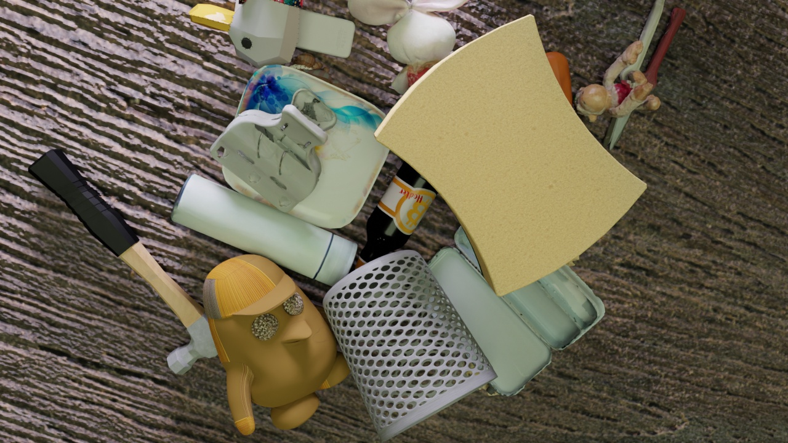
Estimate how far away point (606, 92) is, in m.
0.681
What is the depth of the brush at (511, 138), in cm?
61.4
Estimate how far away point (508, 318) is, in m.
0.698
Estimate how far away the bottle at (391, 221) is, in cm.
73.9
